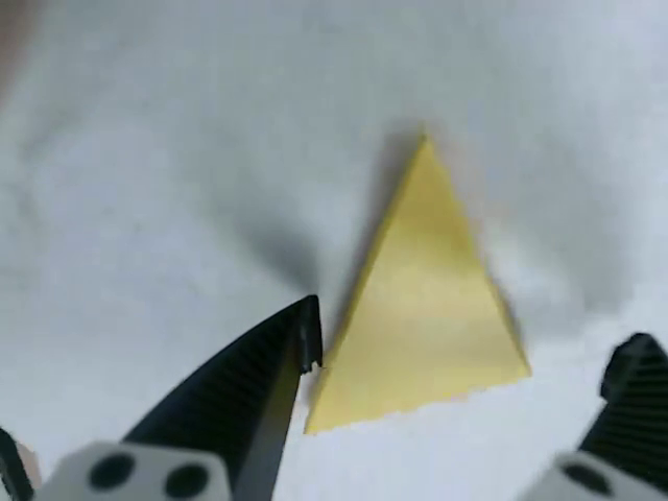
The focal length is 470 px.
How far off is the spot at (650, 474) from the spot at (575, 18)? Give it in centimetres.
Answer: Approximately 8.6cm.
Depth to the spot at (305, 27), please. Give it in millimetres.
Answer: Approximately 105mm.
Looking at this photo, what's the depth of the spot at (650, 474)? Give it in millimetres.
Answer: Approximately 77mm.
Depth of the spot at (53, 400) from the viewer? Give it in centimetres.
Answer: Approximately 17.3cm.
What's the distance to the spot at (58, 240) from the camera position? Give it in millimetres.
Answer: Approximately 140mm.
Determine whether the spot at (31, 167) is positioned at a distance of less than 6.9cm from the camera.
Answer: No.
